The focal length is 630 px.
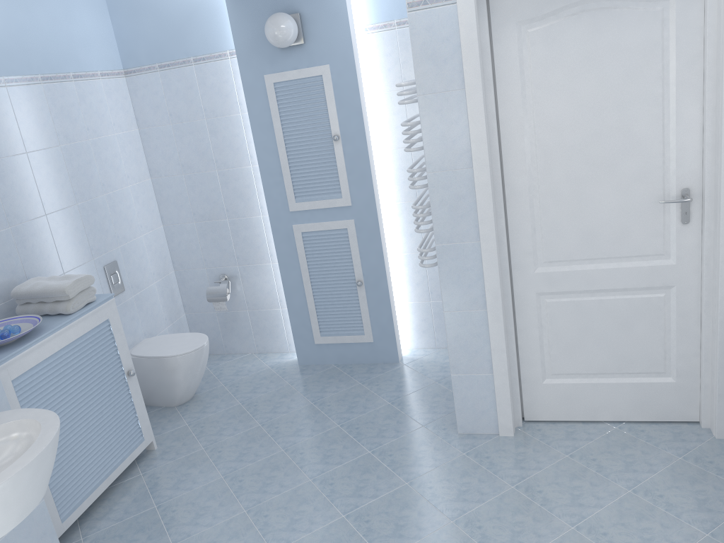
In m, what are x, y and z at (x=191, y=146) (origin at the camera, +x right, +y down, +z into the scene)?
(-1.12, -0.82, 4.12)

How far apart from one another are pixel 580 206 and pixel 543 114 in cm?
43

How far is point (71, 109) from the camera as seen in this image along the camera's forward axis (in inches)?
141

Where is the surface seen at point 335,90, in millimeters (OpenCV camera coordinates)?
(-151, -1027, 3563)

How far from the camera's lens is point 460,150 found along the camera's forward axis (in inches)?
107

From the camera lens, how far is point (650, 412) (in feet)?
9.83

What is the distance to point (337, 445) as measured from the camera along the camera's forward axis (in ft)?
10.6

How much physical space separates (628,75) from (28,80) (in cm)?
294

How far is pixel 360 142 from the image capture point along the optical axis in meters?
3.62

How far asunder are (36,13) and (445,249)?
2.55 metres

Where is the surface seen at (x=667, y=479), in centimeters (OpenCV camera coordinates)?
(127, 87, 262)

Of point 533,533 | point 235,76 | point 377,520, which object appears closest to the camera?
point 533,533

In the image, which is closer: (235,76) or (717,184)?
(717,184)

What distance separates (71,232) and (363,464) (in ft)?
6.78

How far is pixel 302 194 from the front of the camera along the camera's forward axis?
12.5ft

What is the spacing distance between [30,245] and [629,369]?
10.0 ft

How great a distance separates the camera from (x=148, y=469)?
3290mm

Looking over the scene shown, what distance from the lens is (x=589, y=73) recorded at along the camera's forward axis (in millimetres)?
2588

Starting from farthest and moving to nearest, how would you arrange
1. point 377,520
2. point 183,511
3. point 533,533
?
point 183,511
point 377,520
point 533,533

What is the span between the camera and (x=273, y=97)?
12.0ft

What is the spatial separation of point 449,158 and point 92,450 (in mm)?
2167

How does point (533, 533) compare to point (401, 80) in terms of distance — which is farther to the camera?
point (401, 80)

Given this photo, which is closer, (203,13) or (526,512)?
(526,512)
